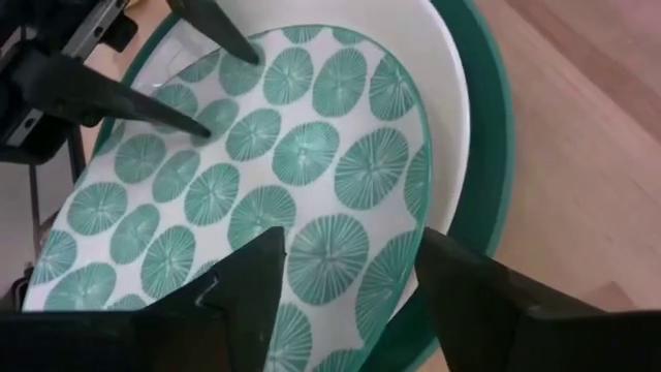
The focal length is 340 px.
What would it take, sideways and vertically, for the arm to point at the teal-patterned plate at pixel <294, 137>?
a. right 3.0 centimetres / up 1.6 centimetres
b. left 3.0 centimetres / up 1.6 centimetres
b. left 3.0 centimetres / up 1.6 centimetres
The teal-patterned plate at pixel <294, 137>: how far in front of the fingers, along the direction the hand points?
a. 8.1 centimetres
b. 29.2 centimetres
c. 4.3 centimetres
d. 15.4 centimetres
a. 8.1 centimetres
